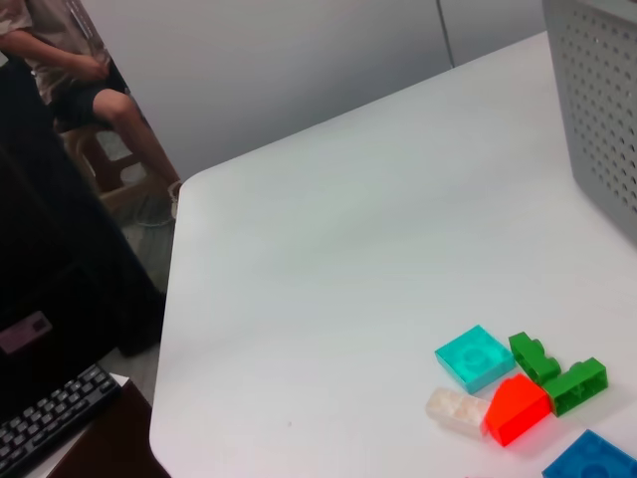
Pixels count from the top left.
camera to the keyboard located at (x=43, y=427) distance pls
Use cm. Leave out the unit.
71.8
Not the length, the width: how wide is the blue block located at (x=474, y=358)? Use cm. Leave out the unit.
3.2
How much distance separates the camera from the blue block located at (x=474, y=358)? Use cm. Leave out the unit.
33.6
